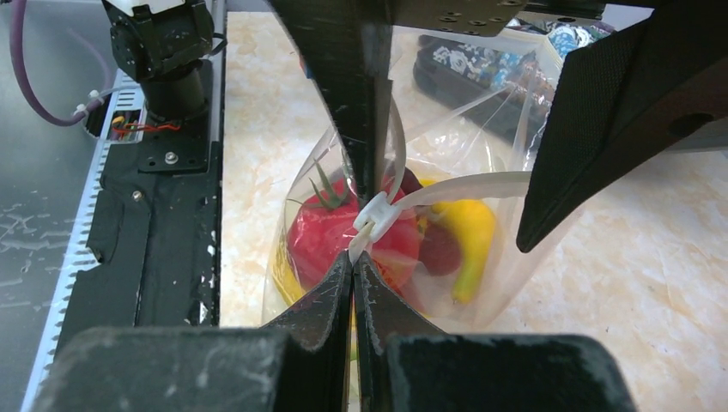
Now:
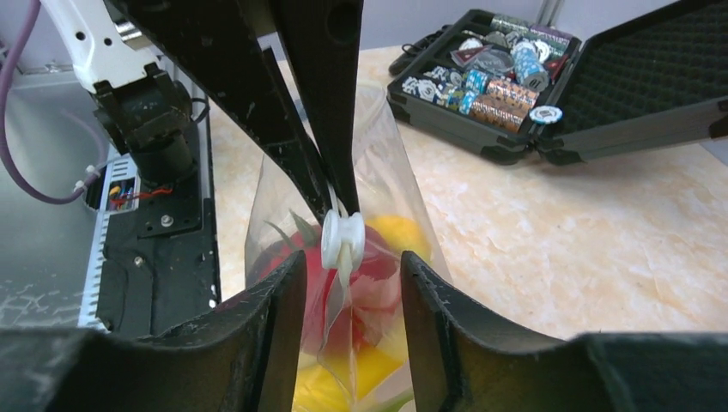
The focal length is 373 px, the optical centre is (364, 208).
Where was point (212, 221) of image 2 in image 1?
[218, 165]
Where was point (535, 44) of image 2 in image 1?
[575, 30]
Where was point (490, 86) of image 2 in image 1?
[524, 66]
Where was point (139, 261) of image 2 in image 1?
[137, 195]
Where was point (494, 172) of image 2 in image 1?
[516, 157]
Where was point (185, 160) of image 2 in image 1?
[197, 98]
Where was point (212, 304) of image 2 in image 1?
[213, 252]
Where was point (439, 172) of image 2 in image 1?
[459, 148]
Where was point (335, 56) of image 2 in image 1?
moved
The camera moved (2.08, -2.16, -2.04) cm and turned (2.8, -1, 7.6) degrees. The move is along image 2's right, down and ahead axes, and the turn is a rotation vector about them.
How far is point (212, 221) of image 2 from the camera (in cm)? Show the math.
Match in image 1: (218, 165)
Lens distortion: small
With the camera's turn undone = (218, 165) rotated by (-2.8, 1, -7.6) degrees = (223, 203)
Parallax in y = 203 - 221 = -18 px
Pixels from centre = 203 - 208 = -5 px
Depth = (focal length * move down - pixels from centre * move ahead) / parallax = (373 * (-2.16) - (-5) * (-2.04)) / (-18) = (-805.68 - 10.2) / (-18) = -815.88 / (-18) = 45.3 cm
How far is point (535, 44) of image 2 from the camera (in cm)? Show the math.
Match in image 1: (575, 30)
Lens distortion: small
With the camera's turn undone = (575, 30) rotated by (-2.8, 1, -7.6) degrees = (555, 24)
Parallax in x = 555 - 535 = 20 px
Pixels from centre = 555 - 364 = 191 px
Depth = (focal length * move right - pixels from centre * move ahead) / parallax = (373 * 2.08 - 191 * (-2.04)) / 20 = (775.84 - (-389.64)) / 20 = 1165.48 / 20 = 58.3 cm
